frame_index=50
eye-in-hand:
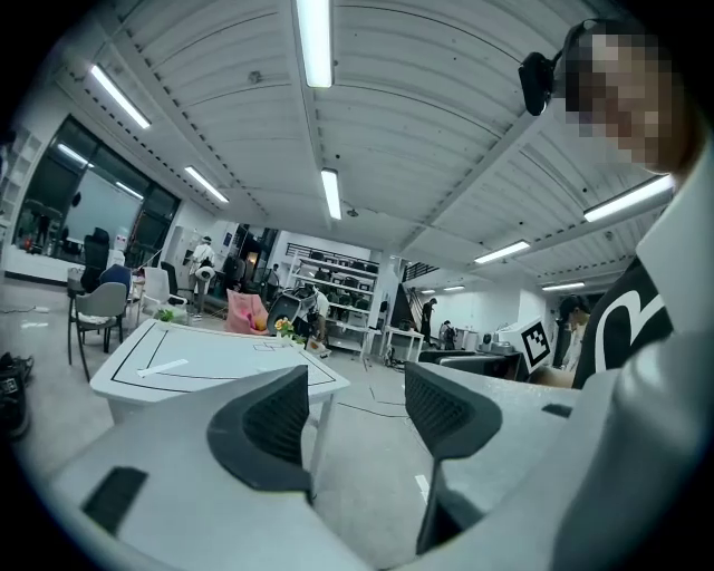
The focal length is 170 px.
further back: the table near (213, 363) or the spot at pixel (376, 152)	The spot at pixel (376, 152).
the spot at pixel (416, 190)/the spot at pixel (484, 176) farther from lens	The spot at pixel (416, 190).
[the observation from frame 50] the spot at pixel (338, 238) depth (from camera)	4.33 metres.
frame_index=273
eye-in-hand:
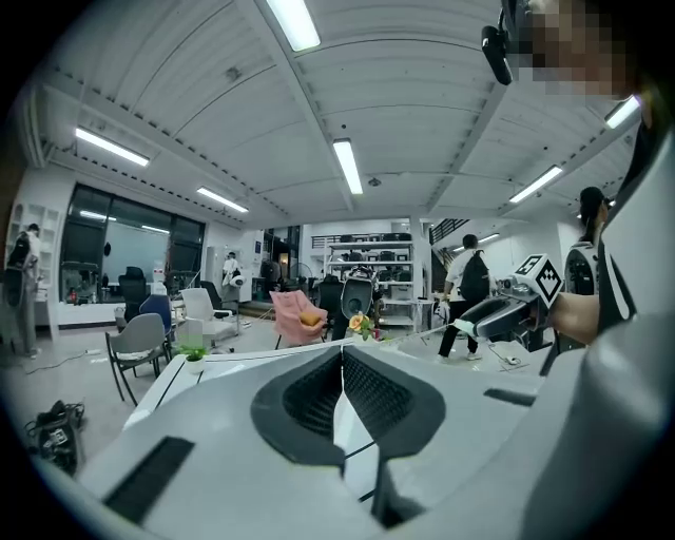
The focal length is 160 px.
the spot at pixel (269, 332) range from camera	2.83 metres.
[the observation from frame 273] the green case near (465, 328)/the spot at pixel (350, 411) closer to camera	The green case near (465, 328).
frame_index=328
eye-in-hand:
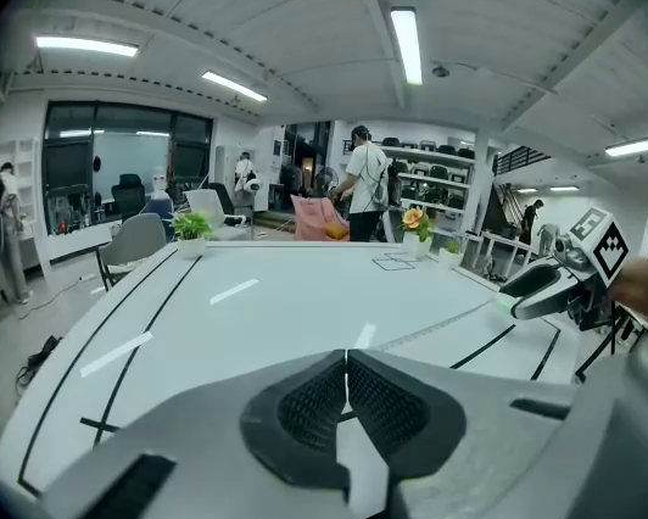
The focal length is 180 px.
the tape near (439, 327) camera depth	0.23 metres.
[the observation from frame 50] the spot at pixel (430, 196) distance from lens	2.35 metres.
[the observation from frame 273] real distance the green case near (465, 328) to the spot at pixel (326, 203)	3.99 metres.
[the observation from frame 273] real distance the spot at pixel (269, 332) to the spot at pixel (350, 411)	3.04 metres.
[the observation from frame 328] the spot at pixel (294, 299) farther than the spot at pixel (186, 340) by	0.10 metres.
